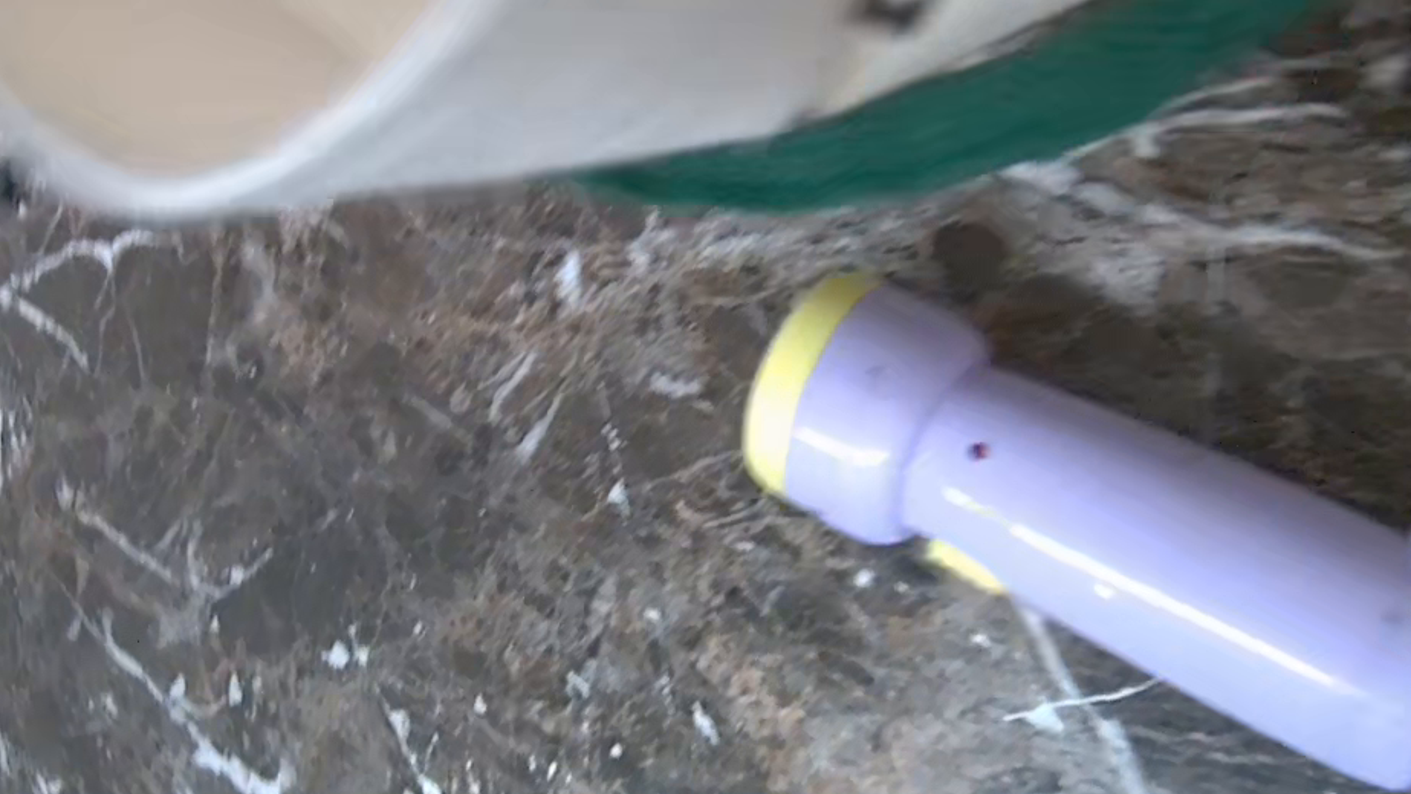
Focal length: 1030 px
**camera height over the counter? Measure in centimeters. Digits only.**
21.8

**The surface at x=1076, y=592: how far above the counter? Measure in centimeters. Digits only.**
3.5

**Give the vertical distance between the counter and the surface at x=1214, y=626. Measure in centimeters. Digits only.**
3.5

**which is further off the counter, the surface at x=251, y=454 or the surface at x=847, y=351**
surface at x=847, y=351

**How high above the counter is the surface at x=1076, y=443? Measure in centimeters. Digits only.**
3.4

